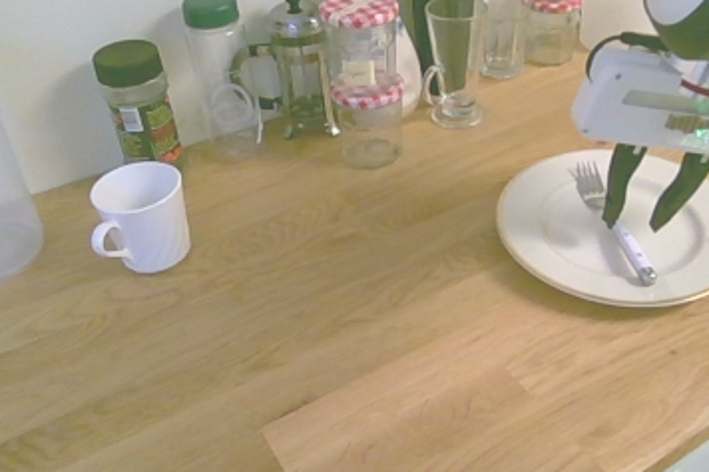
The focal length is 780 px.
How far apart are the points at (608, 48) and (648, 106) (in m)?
0.064
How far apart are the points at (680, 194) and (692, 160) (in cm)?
3.8
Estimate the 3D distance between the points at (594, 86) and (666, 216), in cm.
17.1
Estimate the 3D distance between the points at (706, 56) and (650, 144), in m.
0.191
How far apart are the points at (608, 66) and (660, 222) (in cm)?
18.5
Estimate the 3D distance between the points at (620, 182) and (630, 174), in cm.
1.3
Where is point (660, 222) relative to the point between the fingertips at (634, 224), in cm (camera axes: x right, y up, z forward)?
2.2, 0.2, -1.2
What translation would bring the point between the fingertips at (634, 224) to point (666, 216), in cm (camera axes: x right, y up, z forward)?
2.7, 0.8, -1.6
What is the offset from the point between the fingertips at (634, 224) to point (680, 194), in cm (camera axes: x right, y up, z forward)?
3.6, 2.9, -3.0
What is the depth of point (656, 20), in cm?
51.7
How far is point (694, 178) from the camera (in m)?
0.727
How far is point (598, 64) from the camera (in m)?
0.654
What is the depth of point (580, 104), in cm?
66.9
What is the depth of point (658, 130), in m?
0.682
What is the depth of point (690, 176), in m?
0.725
